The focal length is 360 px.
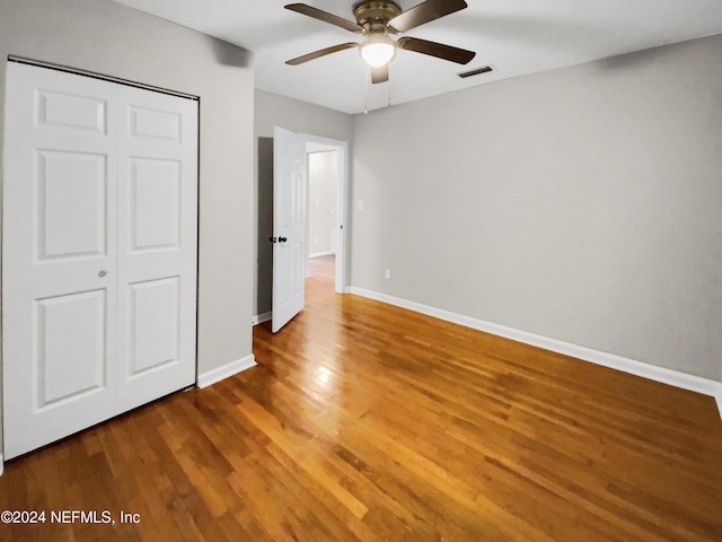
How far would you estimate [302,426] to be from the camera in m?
2.15

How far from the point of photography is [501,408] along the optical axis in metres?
2.39

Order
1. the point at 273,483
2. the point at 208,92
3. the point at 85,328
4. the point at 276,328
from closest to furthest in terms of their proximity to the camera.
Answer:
the point at 273,483
the point at 85,328
the point at 208,92
the point at 276,328

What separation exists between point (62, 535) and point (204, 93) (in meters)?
2.43

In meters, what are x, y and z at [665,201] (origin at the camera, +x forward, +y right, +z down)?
(2.70, 2.27, -0.52)

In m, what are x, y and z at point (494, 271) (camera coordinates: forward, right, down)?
(3.70, 1.37, 0.01)

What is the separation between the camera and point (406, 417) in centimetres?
227

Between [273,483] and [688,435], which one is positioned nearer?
[273,483]

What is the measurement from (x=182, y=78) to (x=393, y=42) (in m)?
1.34

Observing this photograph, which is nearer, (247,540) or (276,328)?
(247,540)

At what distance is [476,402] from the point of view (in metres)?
2.45

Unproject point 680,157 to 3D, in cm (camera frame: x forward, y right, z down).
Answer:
(262, 232, -82)

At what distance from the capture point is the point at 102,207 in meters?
2.02

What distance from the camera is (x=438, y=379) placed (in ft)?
9.05

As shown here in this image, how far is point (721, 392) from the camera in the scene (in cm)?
249

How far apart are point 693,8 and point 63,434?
4296 mm

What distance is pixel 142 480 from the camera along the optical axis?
1.71m

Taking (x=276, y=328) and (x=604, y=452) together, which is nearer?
(x=604, y=452)

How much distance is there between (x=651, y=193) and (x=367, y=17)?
7.98 ft

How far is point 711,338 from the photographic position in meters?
2.60

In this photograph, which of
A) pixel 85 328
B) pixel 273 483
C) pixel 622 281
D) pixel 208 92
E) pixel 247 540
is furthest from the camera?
pixel 622 281

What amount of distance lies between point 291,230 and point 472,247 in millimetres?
1955

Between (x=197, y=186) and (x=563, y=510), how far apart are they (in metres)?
2.71
